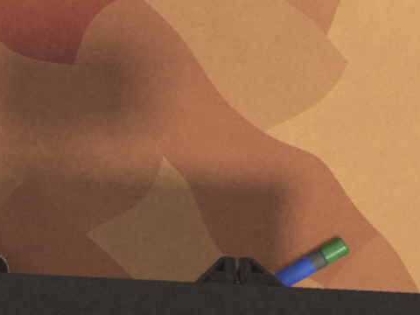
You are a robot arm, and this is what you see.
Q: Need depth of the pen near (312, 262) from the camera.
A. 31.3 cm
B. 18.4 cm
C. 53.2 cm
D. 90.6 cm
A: B
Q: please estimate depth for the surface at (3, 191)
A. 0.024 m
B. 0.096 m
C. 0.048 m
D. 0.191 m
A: D
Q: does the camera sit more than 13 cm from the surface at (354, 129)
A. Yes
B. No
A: A
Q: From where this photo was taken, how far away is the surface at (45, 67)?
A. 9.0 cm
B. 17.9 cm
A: B
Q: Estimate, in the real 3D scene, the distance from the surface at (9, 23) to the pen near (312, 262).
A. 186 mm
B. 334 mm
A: A
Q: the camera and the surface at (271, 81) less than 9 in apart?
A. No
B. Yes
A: B
